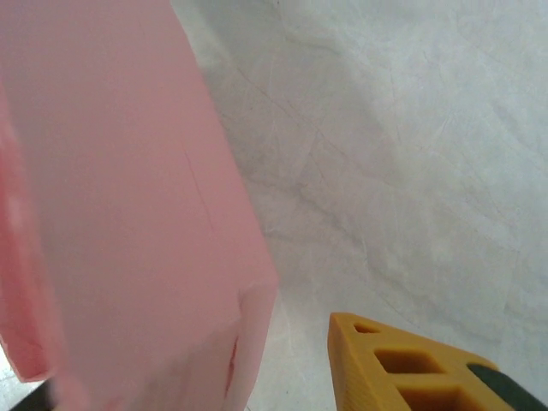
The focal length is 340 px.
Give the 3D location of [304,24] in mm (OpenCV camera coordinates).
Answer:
(25, -134, 245)

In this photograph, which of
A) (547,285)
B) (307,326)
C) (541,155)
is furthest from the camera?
(541,155)

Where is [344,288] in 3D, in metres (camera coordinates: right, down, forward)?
(0.044, 0.049, 0.200)

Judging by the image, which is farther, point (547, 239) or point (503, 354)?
point (547, 239)

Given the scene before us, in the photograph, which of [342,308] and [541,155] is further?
[541,155]

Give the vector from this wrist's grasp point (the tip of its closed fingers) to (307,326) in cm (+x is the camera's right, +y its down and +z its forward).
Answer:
(2.0, 3.4, 9.9)

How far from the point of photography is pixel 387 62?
0.801 ft

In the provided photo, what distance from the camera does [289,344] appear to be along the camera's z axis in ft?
0.619

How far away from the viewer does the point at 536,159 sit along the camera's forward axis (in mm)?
236

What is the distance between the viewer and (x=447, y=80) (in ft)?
0.805

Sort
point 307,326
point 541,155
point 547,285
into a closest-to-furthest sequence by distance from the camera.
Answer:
point 307,326 → point 547,285 → point 541,155

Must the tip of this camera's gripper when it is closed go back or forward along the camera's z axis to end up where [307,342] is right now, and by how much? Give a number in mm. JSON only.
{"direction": "forward", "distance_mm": 97}

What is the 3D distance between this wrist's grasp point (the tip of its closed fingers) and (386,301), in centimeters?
12.9

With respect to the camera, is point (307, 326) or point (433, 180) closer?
point (307, 326)

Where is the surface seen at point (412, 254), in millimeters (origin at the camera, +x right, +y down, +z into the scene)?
(89, 30, 209)

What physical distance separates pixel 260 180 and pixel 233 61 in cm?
8.8

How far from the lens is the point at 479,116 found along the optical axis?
0.788 ft

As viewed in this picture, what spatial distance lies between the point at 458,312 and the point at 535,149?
0.134m

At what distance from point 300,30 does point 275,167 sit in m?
0.109

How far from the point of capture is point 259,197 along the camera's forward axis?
20.9 cm

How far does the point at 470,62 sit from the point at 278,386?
0.263 metres

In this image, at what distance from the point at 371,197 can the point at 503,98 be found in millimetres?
134

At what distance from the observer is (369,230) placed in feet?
0.690

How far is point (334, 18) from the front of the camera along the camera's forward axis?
249 millimetres

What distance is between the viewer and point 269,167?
0.703ft

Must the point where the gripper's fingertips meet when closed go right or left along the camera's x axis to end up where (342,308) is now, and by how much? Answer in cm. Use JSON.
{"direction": "right", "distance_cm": 4.1}

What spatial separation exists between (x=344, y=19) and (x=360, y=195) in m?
0.138
